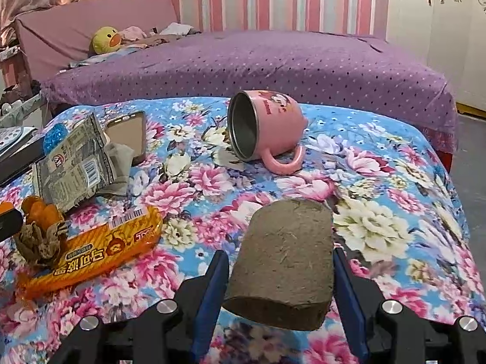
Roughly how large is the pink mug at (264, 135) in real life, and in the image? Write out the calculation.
Actual span: about 7.9 cm
Endpoints: (262, 162), (270, 90)
Apparent span = sqrt((270 - 262)^2 + (162 - 90)^2) = 72 px
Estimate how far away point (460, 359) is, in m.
0.047
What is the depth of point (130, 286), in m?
0.168
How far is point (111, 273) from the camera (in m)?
0.175
